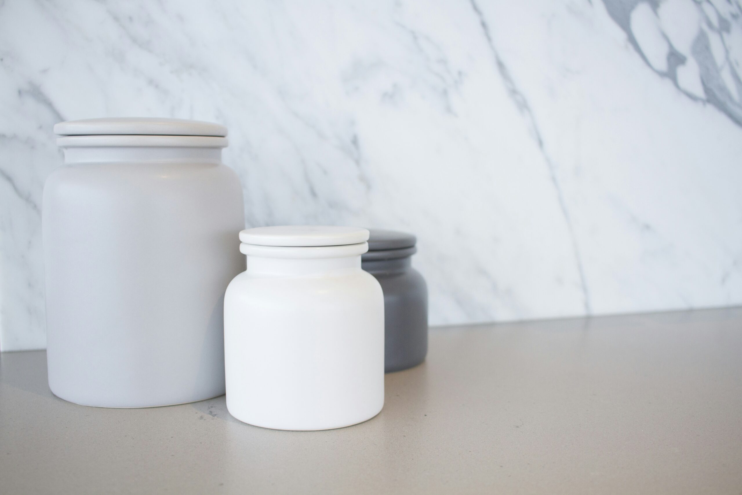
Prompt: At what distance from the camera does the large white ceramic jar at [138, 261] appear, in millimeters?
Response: 729

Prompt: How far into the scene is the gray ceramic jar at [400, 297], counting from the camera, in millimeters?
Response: 825

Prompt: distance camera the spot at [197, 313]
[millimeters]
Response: 750

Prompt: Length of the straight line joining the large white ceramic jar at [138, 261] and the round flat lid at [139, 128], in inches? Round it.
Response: 4

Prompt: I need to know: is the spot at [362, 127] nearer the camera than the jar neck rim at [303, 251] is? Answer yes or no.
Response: No.

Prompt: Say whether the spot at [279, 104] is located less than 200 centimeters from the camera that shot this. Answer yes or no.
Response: Yes.

